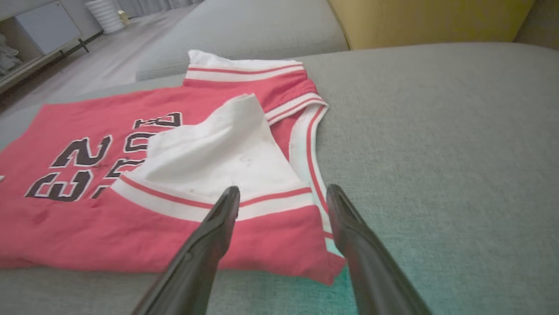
Question: How far does the yellow cushion at (427, 19) lie from the point of view of this shot, in centimetres? Round it. Reply in plain English.
Answer: In this image, the depth of the yellow cushion at (427, 19) is roughly 38 cm.

Question: How far does the surface at (505, 140) lie from the point of view of this shot, in centimetres? Round it. Reply in plain English.
Answer: In this image, the depth of the surface at (505, 140) is roughly 16 cm.

Question: How far does the surface at (450, 147) lie from the point of view of this shot, in centimetres? Round it. Reply in plain English.
Answer: In this image, the depth of the surface at (450, 147) is roughly 17 cm.

Question: How far does the surface at (377, 37) lie from the point of view of this shot, in centimetres? Round it. Reply in plain English.
Answer: In this image, the depth of the surface at (377, 37) is roughly 43 cm.

Question: How far does the surface at (58, 201) lie from the point of view of this shot, in centimetres? Round it. Reply in plain English.
Answer: In this image, the depth of the surface at (58, 201) is roughly 19 cm.

Question: How far does the surface at (193, 31) lie from the point of view of this shot, in centimetres? Round it. Reply in plain English.
Answer: In this image, the depth of the surface at (193, 31) is roughly 57 cm.

